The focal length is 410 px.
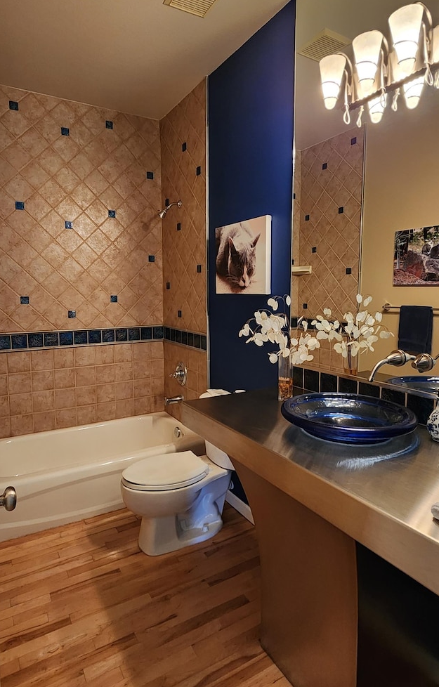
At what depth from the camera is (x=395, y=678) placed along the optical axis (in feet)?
4.19

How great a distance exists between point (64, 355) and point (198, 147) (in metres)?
1.71

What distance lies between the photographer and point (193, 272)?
112 inches

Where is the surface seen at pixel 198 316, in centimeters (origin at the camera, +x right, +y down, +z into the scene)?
(-15, -19, 282)

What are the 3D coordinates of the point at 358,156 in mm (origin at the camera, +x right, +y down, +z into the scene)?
(537, -721, 1586)

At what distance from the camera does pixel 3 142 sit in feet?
8.66

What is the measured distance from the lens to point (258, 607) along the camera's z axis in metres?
1.81

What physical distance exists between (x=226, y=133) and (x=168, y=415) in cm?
204

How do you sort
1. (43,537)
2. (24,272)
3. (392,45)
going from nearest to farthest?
(392,45), (43,537), (24,272)

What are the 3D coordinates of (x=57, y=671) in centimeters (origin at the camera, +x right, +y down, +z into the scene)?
(-60, 121, 152)

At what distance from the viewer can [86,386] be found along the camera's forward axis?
10.1 feet

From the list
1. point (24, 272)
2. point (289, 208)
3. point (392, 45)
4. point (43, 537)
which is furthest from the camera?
point (24, 272)

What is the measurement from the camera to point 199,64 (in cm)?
238

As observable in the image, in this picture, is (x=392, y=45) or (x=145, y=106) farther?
(x=145, y=106)

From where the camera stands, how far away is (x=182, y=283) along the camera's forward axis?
3.00 m

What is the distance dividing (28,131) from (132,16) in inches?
45.1

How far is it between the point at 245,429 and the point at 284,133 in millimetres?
1457

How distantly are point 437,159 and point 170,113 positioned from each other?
7.36 feet

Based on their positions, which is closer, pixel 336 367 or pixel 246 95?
pixel 336 367

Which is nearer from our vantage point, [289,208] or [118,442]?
[289,208]

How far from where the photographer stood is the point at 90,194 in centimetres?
294

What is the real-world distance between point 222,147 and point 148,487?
1957mm

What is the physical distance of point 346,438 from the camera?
3.78 ft
